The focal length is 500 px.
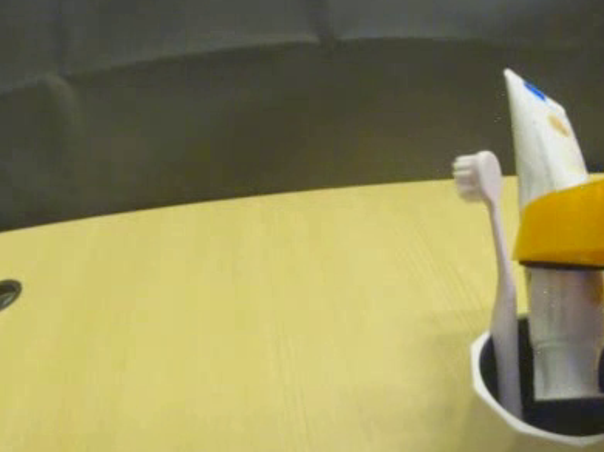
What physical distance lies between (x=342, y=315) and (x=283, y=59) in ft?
1.14

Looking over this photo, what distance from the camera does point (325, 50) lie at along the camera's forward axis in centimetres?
53.4

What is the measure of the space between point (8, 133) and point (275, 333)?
484 millimetres

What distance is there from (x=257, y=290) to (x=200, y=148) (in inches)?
9.95

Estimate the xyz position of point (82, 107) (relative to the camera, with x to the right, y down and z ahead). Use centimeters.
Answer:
(-27.4, -17.2, 55.0)

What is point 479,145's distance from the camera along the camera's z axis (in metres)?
0.57

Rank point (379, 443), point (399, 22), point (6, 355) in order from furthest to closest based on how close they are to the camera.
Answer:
point (399, 22)
point (6, 355)
point (379, 443)

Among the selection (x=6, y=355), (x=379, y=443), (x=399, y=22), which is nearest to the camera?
(x=379, y=443)

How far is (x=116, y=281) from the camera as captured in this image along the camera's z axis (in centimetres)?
43.1

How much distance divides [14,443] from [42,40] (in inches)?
20.34

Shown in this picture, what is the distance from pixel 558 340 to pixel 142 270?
1.242 ft

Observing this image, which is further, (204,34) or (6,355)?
(204,34)

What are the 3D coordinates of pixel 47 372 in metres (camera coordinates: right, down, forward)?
(-0.203, 0.122, 0.330)

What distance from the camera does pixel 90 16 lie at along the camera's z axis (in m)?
0.51

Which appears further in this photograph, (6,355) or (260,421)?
(6,355)

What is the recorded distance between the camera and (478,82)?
54.1cm

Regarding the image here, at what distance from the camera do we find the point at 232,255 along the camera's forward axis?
45.3 centimetres

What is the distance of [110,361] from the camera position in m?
0.34

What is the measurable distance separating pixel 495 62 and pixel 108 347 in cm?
53.8

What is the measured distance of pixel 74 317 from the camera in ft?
1.27

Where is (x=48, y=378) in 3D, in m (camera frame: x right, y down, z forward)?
(-0.199, 0.126, 0.324)

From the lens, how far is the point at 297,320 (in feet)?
1.20

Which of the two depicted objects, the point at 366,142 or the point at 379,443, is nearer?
the point at 379,443
